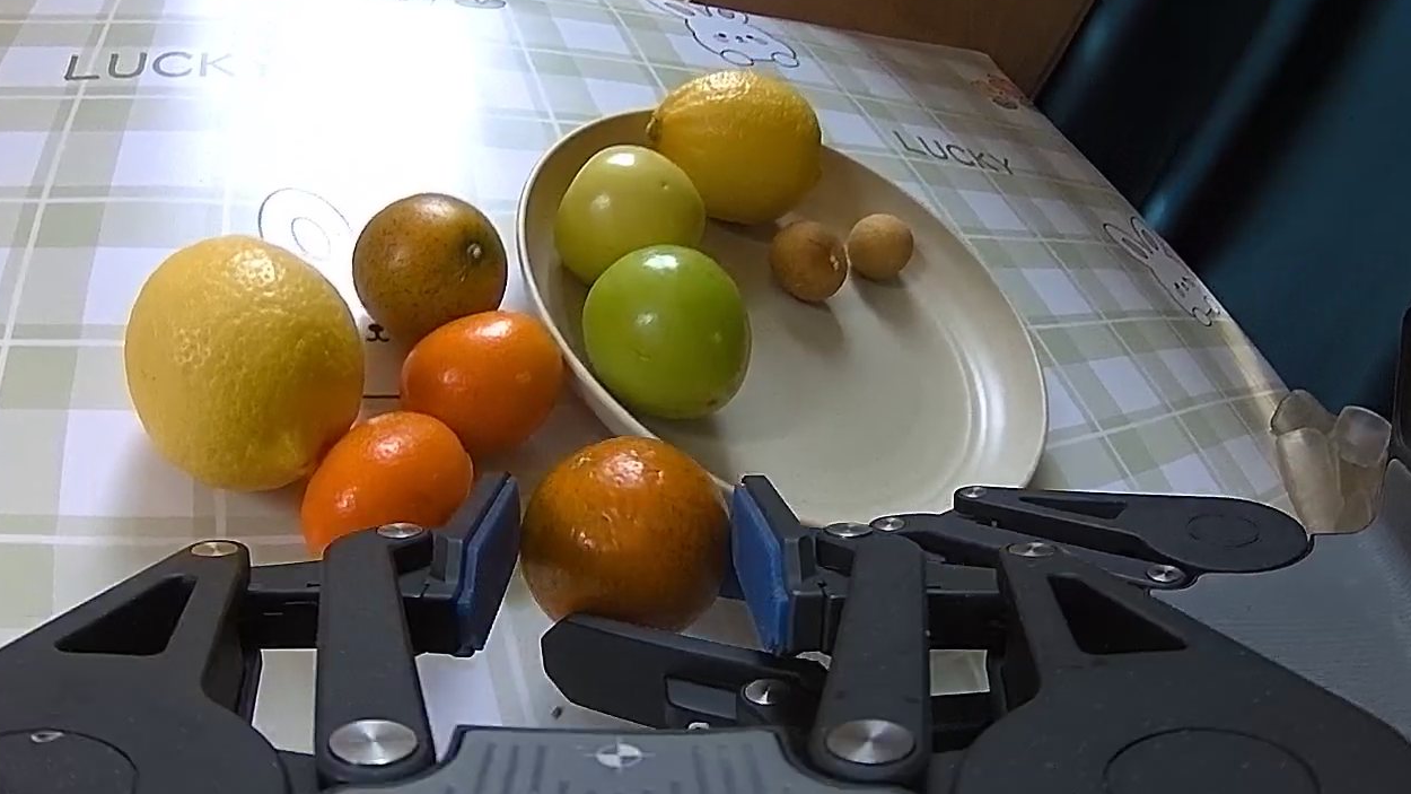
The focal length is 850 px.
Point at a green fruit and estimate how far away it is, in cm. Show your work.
Location: (666, 329)
Edge pixels: (665, 246), (665, 417)
Apparent span = 417 − 246 = 171 px
True span ≈ 4.5 cm
Distance from the camera = focal length × true span ÷ apparent span = 850 × 4.5 ÷ 171 = 22.4 cm
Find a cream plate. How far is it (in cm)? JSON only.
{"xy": [878, 400], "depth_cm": 27.4}
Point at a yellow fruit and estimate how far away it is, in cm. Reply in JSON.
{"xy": [239, 343], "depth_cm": 15.8}
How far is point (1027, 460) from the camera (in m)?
0.242
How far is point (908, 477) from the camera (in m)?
0.251
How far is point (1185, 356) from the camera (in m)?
0.376
